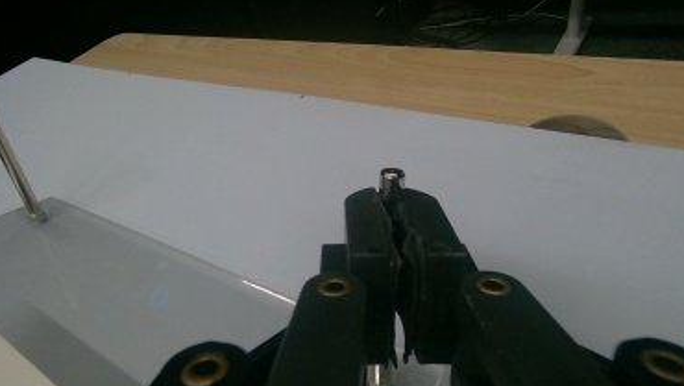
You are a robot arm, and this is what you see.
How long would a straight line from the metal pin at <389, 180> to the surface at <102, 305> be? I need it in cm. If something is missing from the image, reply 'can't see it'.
About 14.6 centimeters.
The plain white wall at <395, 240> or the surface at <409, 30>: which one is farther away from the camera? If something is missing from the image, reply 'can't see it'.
can't see it
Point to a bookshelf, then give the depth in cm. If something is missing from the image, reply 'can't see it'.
can't see it
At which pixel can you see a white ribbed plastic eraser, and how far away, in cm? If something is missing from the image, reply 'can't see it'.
can't see it
